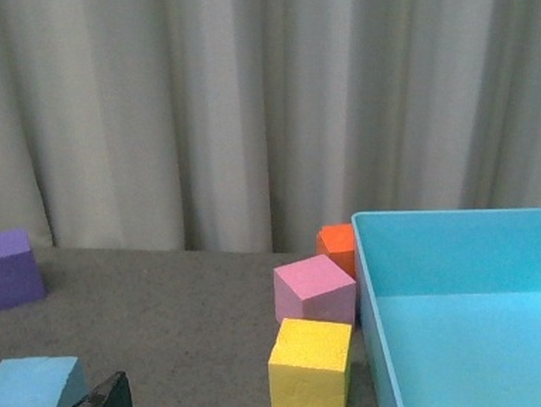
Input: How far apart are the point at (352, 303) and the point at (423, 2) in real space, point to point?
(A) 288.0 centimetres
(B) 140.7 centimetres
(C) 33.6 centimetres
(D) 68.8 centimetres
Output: C
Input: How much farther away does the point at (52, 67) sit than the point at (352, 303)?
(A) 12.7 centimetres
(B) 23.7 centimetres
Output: A
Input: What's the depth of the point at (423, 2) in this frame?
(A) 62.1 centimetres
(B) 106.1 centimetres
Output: A
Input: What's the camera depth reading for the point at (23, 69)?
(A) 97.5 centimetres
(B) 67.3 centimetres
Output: B
